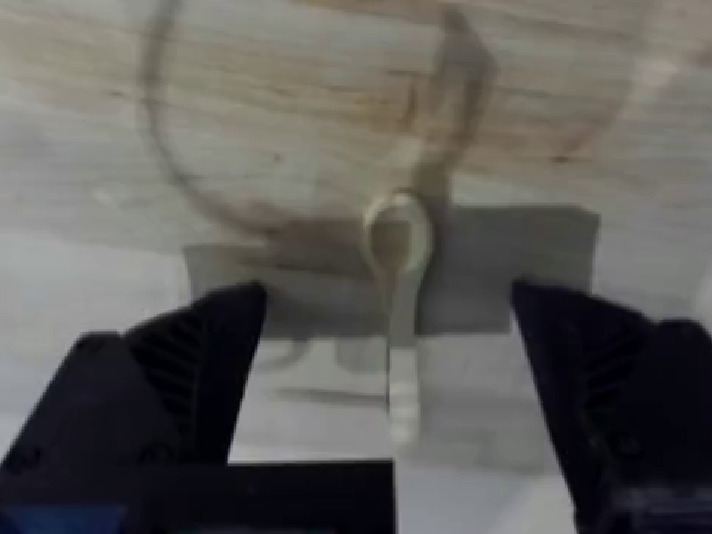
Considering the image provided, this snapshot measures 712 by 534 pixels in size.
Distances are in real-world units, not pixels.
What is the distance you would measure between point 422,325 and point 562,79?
0.103 m

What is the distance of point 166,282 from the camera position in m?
0.210

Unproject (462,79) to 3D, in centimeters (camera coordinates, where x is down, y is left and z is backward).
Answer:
(-6.0, -3.4, -17.0)

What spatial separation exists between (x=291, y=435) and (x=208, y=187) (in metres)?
0.118

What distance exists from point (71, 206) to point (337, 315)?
0.337 ft

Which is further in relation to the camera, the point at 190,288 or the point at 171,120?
the point at 190,288

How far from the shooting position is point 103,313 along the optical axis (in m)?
0.218

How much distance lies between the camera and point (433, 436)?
242 mm

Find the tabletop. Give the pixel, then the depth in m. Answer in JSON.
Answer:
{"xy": [80, 177], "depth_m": 0.191}

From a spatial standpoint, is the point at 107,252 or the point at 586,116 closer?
the point at 586,116

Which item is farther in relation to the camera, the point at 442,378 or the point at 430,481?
the point at 430,481

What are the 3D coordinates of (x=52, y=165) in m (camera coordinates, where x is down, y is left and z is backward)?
(-0.035, 0.103, -0.190)

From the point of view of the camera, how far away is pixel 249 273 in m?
0.207

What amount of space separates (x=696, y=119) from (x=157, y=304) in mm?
203

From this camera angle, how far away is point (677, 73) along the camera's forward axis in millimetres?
165

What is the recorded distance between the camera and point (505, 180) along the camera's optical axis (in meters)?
0.184

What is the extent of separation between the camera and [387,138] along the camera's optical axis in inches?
7.07

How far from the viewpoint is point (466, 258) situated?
19.9 centimetres

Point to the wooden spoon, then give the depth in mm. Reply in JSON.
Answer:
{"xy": [401, 303], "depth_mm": 206}
